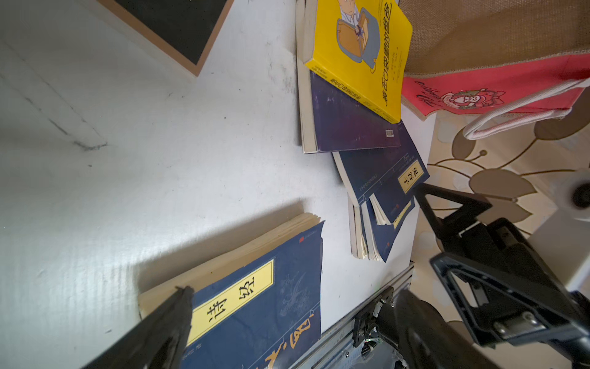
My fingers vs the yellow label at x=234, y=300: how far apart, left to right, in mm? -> 53 millimetres to the left
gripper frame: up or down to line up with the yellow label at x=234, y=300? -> down
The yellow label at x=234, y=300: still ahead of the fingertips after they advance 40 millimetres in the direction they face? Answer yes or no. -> yes
